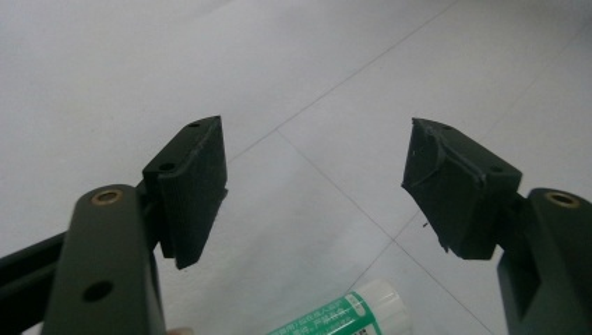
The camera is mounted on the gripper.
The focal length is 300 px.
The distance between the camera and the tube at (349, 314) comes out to 12 centimetres.
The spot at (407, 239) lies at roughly 16 centimetres from the camera.
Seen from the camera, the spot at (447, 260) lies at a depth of 16 centimetres.
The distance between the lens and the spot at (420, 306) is 14 centimetres.
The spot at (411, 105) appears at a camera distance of 20 centimetres.
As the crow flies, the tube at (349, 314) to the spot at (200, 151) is 9 centimetres.
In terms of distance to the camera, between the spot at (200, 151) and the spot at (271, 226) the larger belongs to the spot at (271, 226).
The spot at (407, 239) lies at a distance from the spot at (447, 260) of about 2 centimetres.
